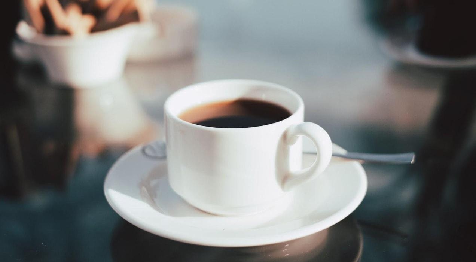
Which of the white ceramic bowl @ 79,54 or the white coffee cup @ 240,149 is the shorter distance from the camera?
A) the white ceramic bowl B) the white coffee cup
B) the white coffee cup
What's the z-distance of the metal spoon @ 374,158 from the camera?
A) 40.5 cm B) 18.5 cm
A) 40.5 cm
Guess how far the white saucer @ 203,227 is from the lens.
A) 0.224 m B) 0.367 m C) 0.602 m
B) 0.367 m
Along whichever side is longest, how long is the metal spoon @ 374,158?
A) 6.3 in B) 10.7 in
A) 6.3 in
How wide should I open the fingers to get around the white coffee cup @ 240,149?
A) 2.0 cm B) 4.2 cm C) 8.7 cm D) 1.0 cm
C) 8.7 cm
